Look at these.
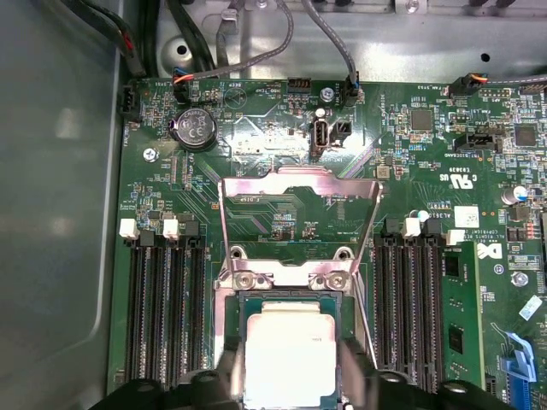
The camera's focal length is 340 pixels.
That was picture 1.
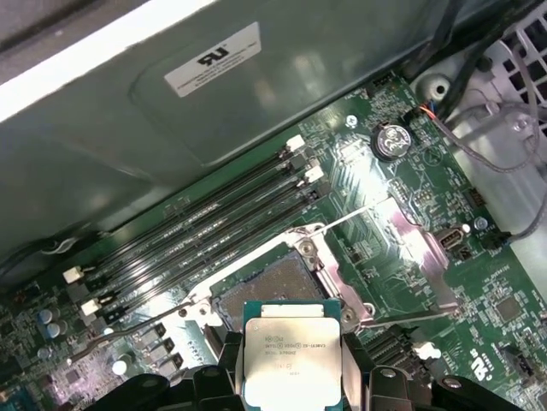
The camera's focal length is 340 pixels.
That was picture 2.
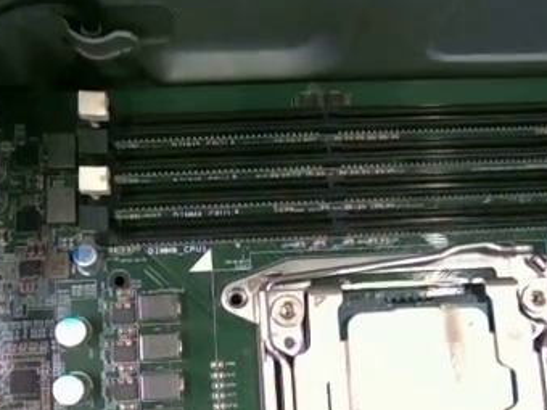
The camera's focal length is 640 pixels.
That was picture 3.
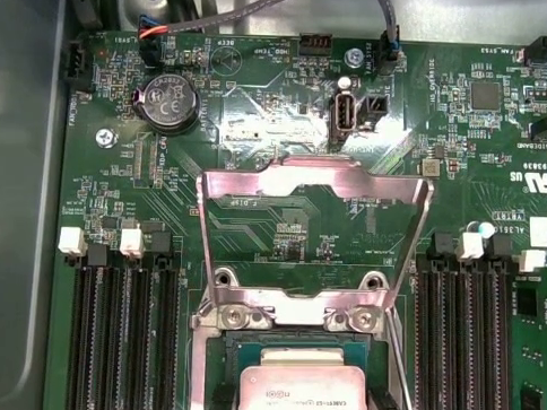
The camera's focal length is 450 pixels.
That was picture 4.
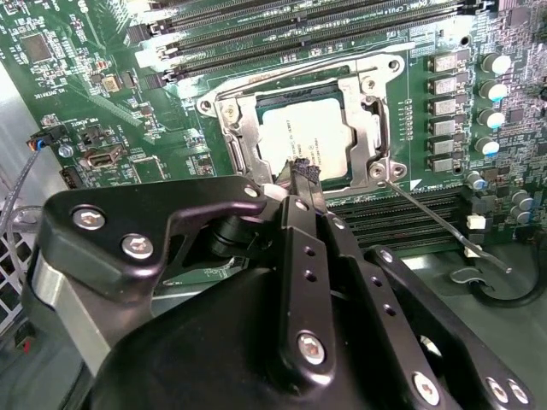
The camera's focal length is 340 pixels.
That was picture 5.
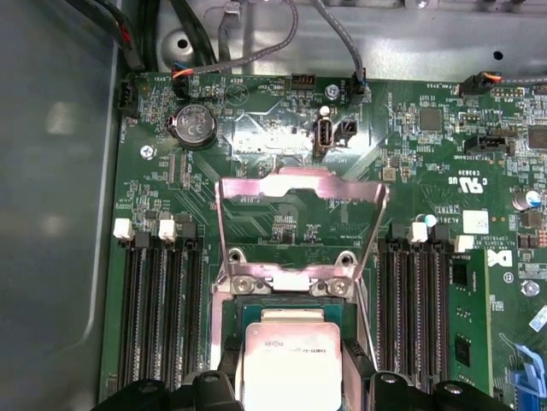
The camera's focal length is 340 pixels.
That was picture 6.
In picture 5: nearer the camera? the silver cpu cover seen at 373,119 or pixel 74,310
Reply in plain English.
The closer one is pixel 74,310.

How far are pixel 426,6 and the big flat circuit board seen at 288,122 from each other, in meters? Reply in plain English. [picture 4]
About 0.085 m apart.

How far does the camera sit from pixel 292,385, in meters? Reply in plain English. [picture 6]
0.140 m, roughly.

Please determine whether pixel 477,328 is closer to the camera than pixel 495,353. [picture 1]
Yes

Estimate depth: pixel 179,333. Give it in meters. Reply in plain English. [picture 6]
0.163 m from the camera.

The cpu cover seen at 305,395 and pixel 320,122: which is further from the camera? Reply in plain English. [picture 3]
Pixel 320,122, by depth.

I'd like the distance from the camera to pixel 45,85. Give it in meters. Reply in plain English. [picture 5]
Around 0.173 m.

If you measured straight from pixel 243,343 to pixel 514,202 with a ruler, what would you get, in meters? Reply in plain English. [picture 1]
About 0.160 m.

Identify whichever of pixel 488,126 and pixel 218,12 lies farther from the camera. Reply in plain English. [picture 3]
I'd go with pixel 488,126.

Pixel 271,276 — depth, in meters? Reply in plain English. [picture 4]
Maybe 0.165 m.

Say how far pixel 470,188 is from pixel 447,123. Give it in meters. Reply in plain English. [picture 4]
Straight line: 0.027 m.

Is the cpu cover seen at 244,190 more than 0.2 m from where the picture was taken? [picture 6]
No

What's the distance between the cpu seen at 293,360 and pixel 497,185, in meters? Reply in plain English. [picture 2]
It comes to 0.178 m.

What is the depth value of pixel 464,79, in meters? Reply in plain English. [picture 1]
I'd estimate 0.176 m.

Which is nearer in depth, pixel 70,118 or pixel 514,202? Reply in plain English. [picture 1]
Pixel 70,118, by the look of it.

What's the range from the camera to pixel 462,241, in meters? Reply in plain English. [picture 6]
0.151 m.

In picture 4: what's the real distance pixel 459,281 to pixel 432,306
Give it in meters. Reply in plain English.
Straight line: 0.013 m.

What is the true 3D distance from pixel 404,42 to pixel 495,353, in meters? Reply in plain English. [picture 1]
Just about 0.182 m.

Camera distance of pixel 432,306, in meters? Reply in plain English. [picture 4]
About 0.161 m.

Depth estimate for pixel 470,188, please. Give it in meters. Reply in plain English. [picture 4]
About 0.170 m from the camera.

